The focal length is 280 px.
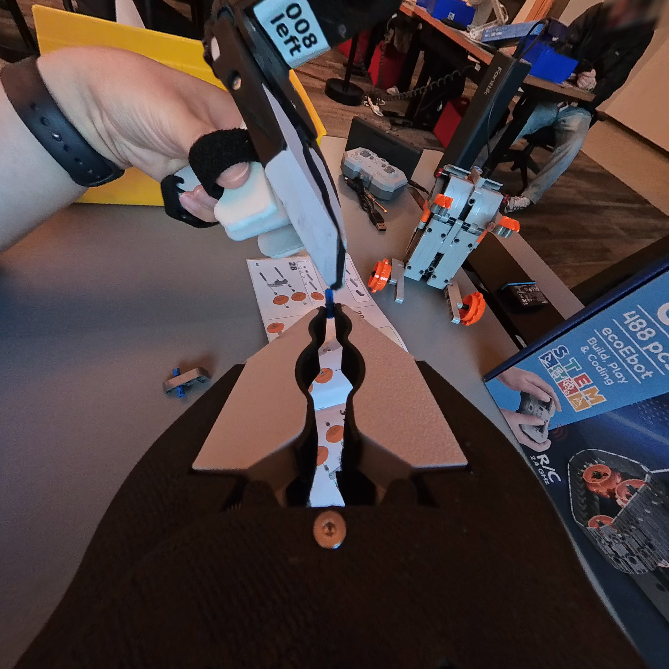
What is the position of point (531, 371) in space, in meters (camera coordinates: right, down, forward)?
(0.171, 0.033, 0.244)

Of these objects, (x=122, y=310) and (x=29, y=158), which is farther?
(x=122, y=310)

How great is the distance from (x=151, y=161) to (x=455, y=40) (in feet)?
8.008

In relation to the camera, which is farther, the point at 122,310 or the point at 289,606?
the point at 122,310

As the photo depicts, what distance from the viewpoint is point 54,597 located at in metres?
0.148

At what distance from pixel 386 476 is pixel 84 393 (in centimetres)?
23.6

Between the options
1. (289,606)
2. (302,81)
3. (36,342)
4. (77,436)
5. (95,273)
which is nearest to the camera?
(289,606)

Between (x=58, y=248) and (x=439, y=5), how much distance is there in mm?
2813

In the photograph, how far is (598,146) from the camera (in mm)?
4059

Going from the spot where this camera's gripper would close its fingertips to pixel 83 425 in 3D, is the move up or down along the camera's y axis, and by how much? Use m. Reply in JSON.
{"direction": "down", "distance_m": 0.076}

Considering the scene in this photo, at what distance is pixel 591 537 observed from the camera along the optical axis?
21.3cm

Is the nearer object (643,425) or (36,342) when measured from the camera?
(643,425)

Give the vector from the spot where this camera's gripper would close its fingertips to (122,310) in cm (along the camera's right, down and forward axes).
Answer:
(-18.3, -0.8, 9.2)

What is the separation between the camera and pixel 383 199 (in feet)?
1.463

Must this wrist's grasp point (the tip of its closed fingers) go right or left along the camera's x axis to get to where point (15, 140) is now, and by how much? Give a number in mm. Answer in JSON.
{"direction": "left", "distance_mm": 181}

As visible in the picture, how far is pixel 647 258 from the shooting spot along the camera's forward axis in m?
1.124

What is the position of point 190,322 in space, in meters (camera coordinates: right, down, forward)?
(-0.130, -0.011, 0.254)

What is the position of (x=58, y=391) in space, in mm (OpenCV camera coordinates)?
(-197, 41, 200)

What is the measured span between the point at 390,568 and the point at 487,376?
11.25 inches

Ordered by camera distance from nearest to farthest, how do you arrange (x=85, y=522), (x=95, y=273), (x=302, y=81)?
(x=85, y=522), (x=95, y=273), (x=302, y=81)

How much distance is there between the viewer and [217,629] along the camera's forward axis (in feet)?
0.131

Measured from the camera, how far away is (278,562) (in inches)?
1.82

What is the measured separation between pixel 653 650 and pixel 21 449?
0.430m

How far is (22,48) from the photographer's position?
5.428ft

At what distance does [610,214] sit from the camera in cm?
268.1

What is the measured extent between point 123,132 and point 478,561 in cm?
24.7

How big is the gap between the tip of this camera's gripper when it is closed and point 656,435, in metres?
0.215
